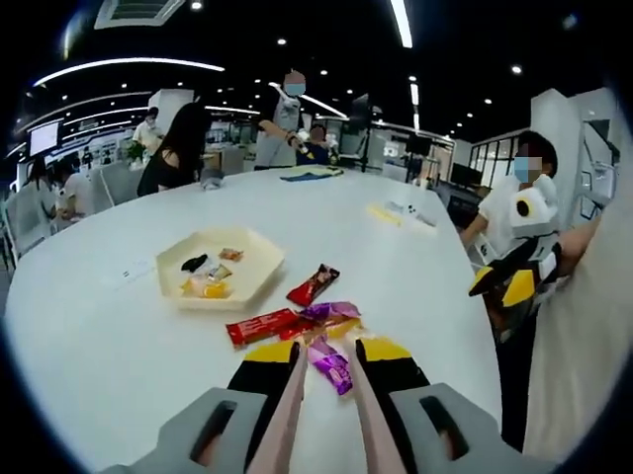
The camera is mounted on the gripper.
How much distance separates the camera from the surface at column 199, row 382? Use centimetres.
From the lens, the surface at column 199, row 382 is about 14.8 centimetres away.
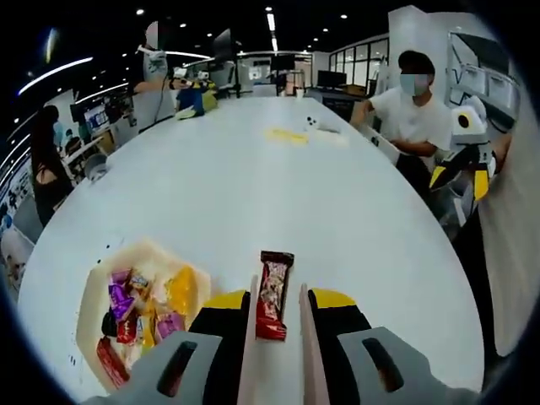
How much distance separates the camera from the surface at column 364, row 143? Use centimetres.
From the lens, the surface at column 364, row 143 is about 49.7 centimetres away.
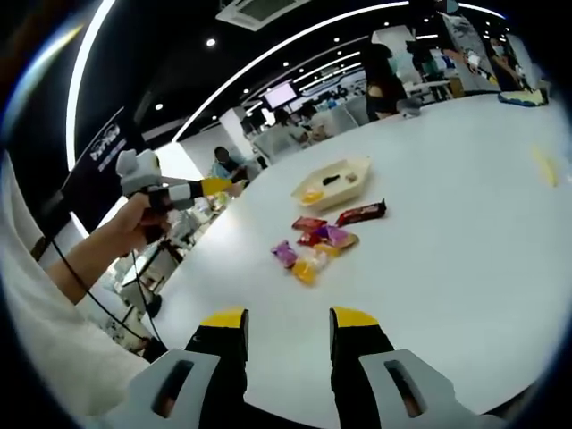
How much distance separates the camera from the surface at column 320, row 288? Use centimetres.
From the lens, the surface at column 320, row 288 is about 24.1 centimetres away.
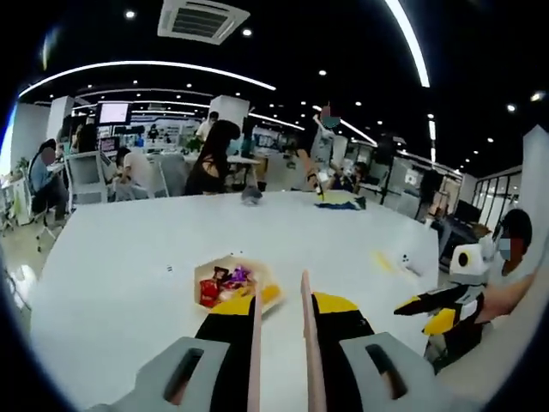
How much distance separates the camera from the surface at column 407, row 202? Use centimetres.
From the lens, the surface at column 407, row 202 is about 398.9 centimetres away.
